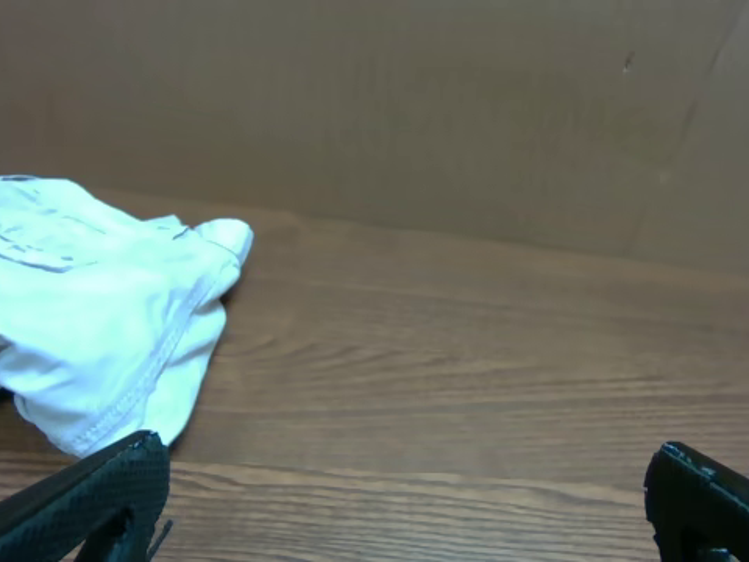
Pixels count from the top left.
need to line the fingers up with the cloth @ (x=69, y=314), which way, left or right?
left
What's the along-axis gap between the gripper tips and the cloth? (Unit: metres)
0.157
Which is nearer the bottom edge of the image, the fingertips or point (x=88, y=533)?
point (x=88, y=533)
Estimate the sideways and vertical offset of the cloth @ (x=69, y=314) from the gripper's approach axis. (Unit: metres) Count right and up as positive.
[-0.178, -0.058]
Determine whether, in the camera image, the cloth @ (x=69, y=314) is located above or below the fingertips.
above
